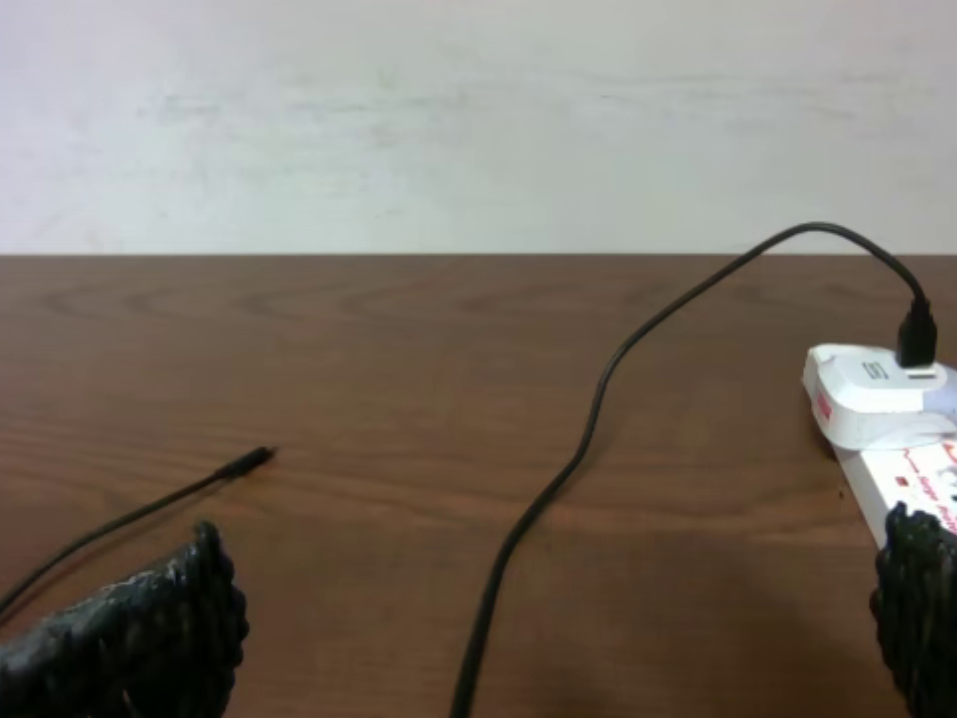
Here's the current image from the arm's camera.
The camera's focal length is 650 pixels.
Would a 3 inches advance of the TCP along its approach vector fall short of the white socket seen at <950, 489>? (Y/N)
Y

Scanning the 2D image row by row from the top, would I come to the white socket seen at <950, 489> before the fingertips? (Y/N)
Y

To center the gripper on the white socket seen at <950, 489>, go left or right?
Right

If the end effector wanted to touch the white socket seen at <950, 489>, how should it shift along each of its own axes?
Right by 7.3 inches / down by 4.3 inches / forward by 6.9 inches

